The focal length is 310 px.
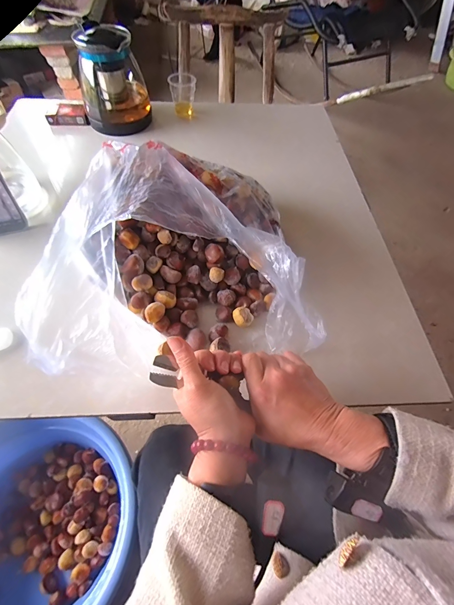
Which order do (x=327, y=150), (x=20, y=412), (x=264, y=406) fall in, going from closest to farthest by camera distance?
(x=264, y=406), (x=20, y=412), (x=327, y=150)

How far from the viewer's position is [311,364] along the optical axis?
16.87 inches

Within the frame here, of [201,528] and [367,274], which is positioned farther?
[367,274]

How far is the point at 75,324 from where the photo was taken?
371mm

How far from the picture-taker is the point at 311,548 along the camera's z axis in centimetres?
43.0

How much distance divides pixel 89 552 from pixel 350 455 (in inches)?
19.17

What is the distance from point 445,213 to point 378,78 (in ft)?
4.02

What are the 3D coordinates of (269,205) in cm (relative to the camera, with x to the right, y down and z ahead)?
(6.7, -15.3, 48.7)

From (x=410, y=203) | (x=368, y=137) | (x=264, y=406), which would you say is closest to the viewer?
(x=264, y=406)

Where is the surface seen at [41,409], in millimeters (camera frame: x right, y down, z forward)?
(-226, 130, 377)

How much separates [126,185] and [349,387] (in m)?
0.37

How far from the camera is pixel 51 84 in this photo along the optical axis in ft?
6.09

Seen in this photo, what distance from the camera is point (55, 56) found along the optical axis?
1440mm

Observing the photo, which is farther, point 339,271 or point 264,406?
point 339,271

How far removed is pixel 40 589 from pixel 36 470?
0.18m

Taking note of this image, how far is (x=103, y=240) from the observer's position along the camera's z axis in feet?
1.32

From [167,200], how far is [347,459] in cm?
32.4

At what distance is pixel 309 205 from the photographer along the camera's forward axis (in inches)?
24.22

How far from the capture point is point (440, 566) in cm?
19.8

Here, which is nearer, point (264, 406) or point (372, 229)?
point (264, 406)

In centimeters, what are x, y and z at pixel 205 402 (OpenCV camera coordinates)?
(-2.0, 9.5, 29.5)

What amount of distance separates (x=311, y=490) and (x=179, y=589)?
0.31m

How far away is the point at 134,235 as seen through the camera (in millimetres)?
426
